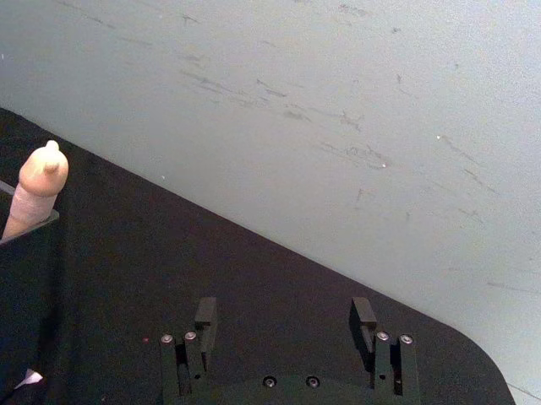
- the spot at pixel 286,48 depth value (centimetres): 36.8
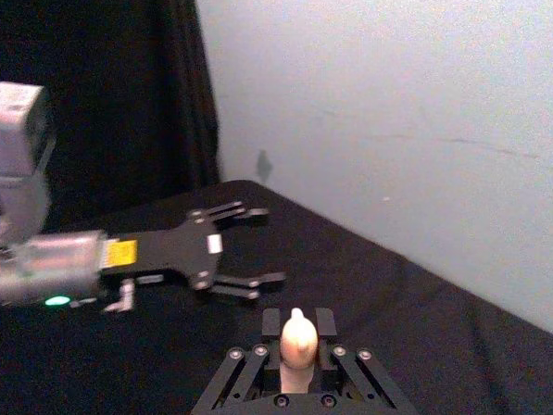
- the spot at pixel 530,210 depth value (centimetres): 35.9
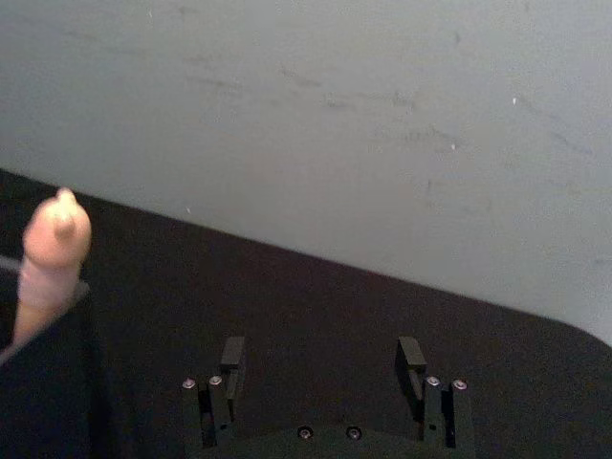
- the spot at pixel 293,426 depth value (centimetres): 24.5
